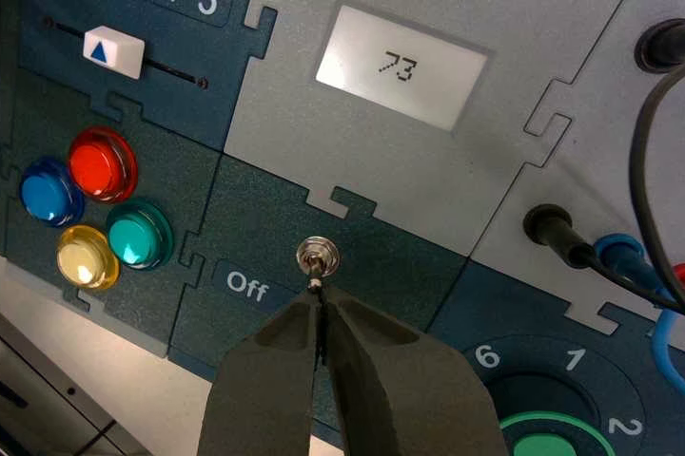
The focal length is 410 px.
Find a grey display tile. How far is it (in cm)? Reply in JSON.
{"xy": [401, 66], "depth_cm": 13.1}
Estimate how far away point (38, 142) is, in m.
0.181
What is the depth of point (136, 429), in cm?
35.9
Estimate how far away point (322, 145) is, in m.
0.146
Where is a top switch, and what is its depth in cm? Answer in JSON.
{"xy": [318, 259], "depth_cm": 15.6}
